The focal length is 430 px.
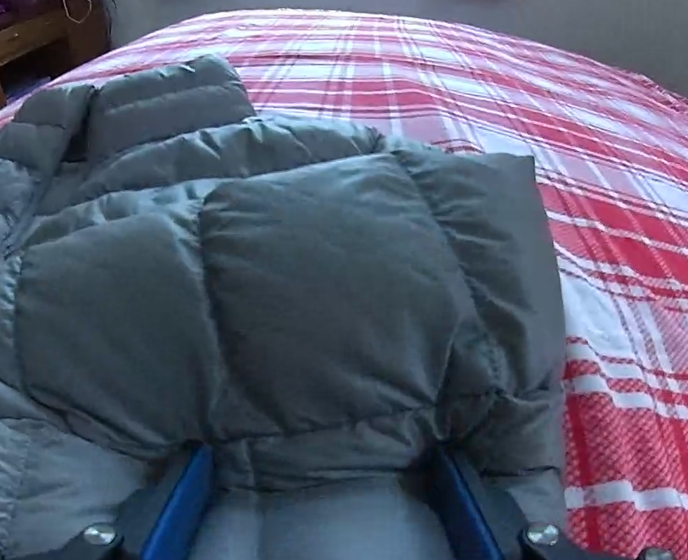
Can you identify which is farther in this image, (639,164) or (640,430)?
(639,164)

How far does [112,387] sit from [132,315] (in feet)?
0.070

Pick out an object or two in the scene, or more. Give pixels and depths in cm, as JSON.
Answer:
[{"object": "plaid bed", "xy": [681, 282], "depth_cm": 19.3}, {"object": "jacket", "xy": [118, 282], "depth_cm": 11.5}]

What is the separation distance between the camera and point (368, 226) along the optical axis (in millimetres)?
127

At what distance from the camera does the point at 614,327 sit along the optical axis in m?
0.161

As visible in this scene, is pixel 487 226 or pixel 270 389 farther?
pixel 487 226

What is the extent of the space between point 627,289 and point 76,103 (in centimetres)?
34.6

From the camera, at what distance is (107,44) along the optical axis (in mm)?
1738

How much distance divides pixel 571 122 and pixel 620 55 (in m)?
1.821

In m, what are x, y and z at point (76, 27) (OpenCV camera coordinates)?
(-1.187, -1.234, 1.461)

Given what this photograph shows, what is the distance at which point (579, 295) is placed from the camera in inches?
6.83

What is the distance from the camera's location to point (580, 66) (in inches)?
29.65

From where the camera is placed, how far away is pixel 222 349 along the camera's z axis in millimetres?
110

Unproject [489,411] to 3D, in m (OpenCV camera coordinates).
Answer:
(0.038, 0.033, 0.104)

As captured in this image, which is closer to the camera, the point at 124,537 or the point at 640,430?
the point at 124,537

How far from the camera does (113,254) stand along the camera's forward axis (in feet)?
0.394

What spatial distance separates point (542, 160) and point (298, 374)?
0.262 metres

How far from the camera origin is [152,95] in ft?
0.775
